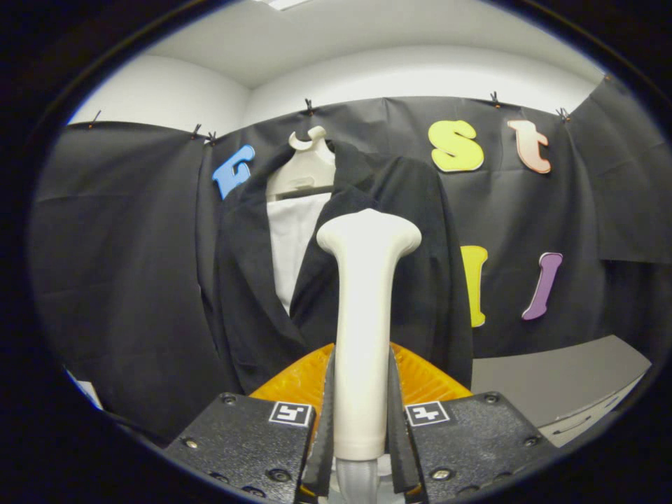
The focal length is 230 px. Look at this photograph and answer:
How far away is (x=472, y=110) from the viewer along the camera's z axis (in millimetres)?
583

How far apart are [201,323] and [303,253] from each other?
0.860 meters

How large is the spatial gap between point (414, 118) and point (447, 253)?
72.3cm

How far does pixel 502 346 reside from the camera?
1.904 feet

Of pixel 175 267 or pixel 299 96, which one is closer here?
pixel 175 267

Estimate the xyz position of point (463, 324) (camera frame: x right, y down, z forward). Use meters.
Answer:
(0.167, 0.112, 0.251)

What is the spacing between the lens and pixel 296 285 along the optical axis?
12.03 inches

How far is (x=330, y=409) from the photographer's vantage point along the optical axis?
0.069 metres

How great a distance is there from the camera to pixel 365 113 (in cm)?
74.6

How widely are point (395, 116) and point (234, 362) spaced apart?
1.007 m

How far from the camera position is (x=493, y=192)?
592mm

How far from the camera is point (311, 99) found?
91.9 cm

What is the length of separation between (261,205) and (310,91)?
1.138 metres

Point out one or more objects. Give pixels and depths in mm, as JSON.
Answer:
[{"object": "smooth cream plastic garment steamer", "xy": [365, 307], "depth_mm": 125}, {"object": "hanging black cloth jacket", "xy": [246, 280], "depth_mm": 318}]

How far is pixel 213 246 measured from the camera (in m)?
0.935

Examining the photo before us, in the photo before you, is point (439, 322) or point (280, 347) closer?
point (439, 322)

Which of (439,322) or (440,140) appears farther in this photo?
(440,140)

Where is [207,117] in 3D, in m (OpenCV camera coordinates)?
(-0.841, -0.947, 0.958)
